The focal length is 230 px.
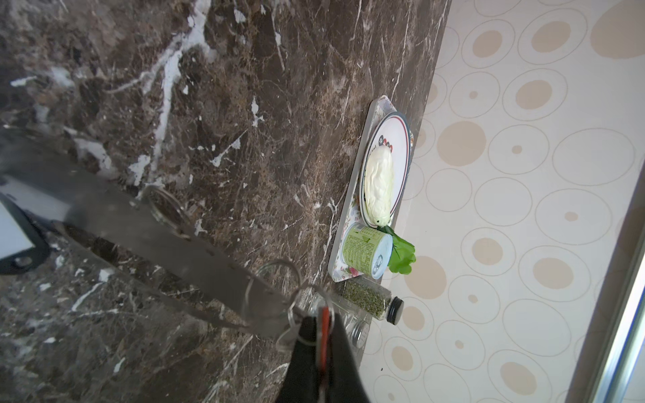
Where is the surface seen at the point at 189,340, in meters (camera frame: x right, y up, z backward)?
(-0.122, -0.122, -0.208)

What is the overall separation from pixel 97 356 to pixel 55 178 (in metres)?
0.12

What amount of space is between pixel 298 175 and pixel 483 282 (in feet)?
1.72

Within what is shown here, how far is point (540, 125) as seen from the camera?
48.4cm

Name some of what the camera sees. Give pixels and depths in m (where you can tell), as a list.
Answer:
- grey keyring [181,240]
- red-orange key tag [325,316]: 0.086 m

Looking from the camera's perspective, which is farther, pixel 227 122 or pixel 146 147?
pixel 227 122

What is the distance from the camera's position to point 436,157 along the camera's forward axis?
59.9 cm

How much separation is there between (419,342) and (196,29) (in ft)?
2.40

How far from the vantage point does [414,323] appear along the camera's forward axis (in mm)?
611

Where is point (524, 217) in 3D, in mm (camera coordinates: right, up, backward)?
(441, -38, -491)

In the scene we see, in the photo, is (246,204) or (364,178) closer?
(246,204)

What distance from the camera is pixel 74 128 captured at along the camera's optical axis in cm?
12.5

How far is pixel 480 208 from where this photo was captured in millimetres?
539

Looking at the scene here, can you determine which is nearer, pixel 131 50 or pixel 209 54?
pixel 131 50

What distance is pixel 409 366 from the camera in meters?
0.61

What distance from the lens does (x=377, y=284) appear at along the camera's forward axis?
42.9 centimetres

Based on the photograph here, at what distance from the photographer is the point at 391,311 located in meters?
0.38

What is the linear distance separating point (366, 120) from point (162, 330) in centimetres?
34.5
